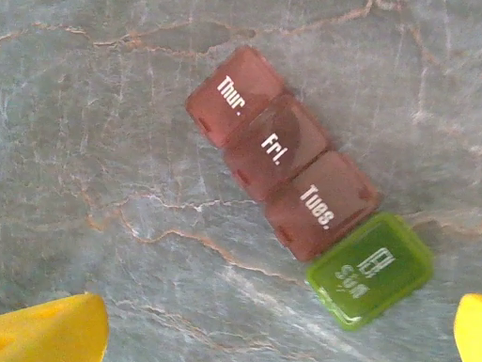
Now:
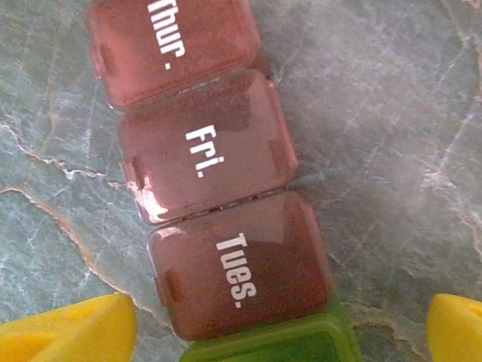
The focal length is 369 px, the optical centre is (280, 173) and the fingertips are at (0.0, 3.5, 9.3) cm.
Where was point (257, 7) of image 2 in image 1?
[274, 64]
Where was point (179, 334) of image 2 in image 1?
[299, 260]
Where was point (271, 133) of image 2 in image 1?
[307, 126]
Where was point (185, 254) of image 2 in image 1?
[285, 210]
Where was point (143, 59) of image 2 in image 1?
[224, 116]
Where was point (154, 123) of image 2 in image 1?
[242, 147]
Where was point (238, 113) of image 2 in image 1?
[285, 122]
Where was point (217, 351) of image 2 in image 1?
[324, 259]
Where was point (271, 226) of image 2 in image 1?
[327, 176]
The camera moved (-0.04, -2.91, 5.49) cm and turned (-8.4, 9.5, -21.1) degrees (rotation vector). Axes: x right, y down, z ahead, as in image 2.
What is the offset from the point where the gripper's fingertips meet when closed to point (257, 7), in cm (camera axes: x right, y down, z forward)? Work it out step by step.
In image 1: (274, 64)
Lens distortion: small, but the point shifts too little to triangulate reliably
Estimated depth ≈ 10.5 cm
Right of the camera = (x − centre x) × depth ÷ focal length = (257 − 280) × 10.5 ÷ 369 = -0.7 cm
Down from the camera = (y − centre y) × depth ÷ focal length = (7 − 173) × 10.5 ÷ 369 = -4.7 cm
From the fingertips = (right, down, depth) − fingertips = (-0.7, -4.7, 10.5) − (0.0, 3.5, 9.3) = (-0.7, -8.2, 1.2) cm
Between the fingers? no
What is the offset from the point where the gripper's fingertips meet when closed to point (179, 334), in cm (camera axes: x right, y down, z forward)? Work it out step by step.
In image 1: (299, 260)
Lens distortion: small
With the camera's turn undone = (299, 260) rotated by (8.4, -9.5, 21.1) degrees = (217, 196)
Disparity in y = 196 − 334 = -138 px
Pixels from centre = 196 − 173 = 23 px
Depth = (focal length × move down − pixels from centre × move ahead) ÷ disparity = (369 × (-2.91) − 23 × 5.49) ÷ (-138) = (-1073.79 − 126.27) ÷ (-138) = -1200.06 ÷ (-138) = 8.7 cm
Right of the camera = (x − centre x) × depth ÷ focal length = (179 − 280) × 8.7 ÷ 369 = -2.4 cm
Down from the camera = (y − centre y) × depth ÷ focal length = (334 − 173) × 8.7 ÷ 369 = 3.8 cm
From the fingertips = (right, down, depth) − fingertips = (-2.4, 3.8, 8.7) − (0.0, 3.5, 9.3) = (-2.4, 0.3, -0.6) cm
Between the fingers? maybe
